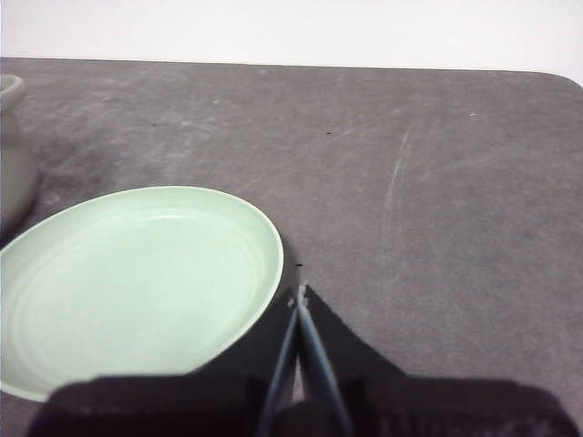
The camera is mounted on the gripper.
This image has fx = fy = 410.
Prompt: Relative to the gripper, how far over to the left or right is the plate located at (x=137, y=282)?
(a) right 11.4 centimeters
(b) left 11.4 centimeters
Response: (b)

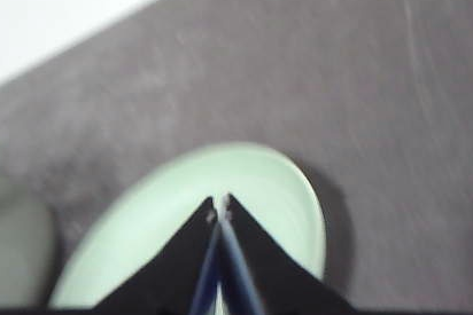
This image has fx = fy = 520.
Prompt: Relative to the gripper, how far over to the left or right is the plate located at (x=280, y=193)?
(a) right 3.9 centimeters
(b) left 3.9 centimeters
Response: (a)

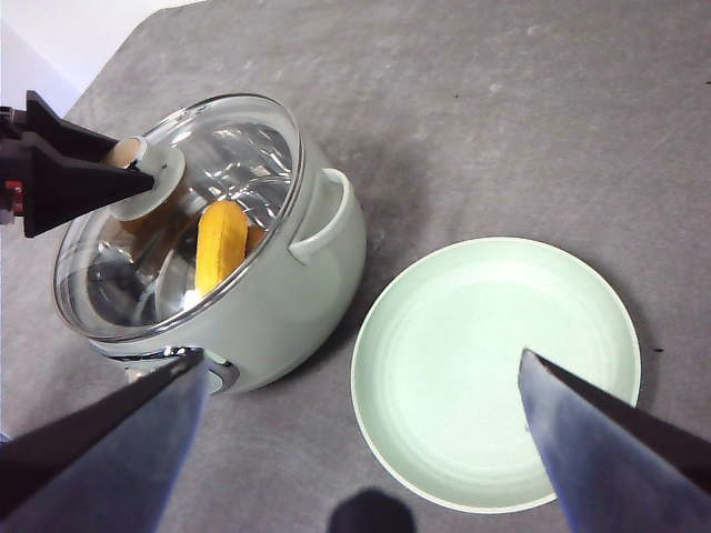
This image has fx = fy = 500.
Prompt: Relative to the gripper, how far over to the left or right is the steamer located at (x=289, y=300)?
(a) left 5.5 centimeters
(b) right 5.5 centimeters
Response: (a)

